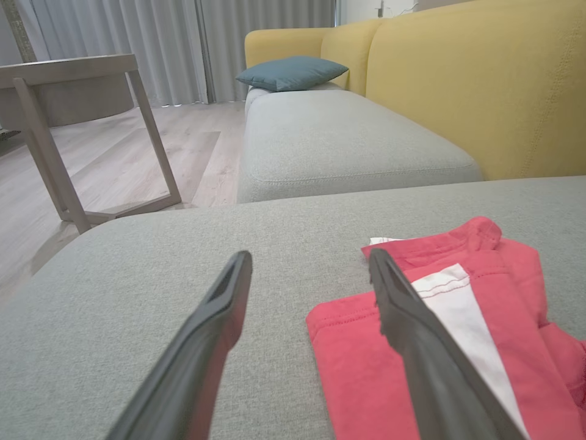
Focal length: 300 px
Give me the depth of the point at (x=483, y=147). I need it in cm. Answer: 70.5 centimetres
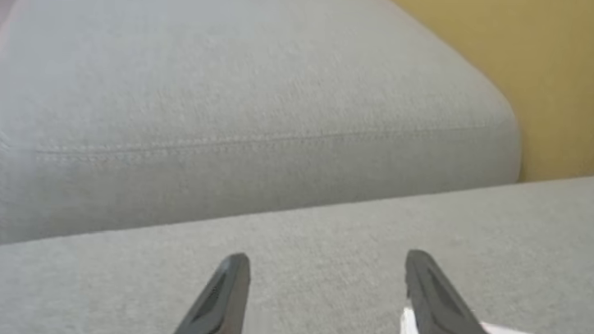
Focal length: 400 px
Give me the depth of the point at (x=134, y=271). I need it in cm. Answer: 18.2 centimetres
